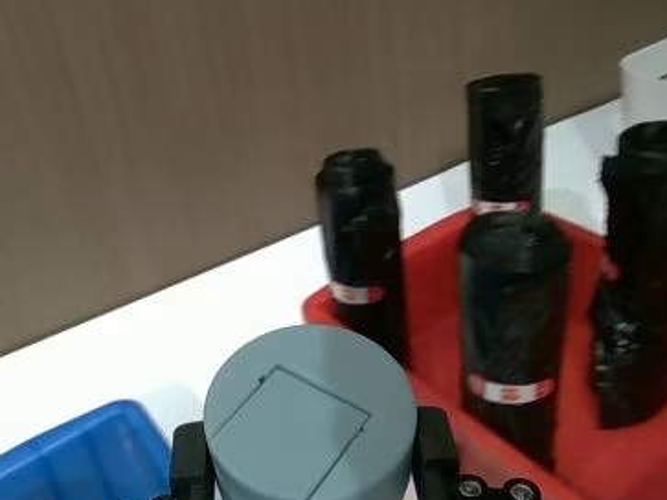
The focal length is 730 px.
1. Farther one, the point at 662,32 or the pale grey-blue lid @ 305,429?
the point at 662,32
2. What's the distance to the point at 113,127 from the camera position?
49.5cm
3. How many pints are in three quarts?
Six pints
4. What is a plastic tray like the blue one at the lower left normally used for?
It is normally used for holding or sorting items.
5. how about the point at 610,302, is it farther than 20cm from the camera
yes
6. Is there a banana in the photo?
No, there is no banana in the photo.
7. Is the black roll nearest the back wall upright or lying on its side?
It is standing upright.
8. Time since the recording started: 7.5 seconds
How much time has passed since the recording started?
7.5 seconds have passed since the recording started.
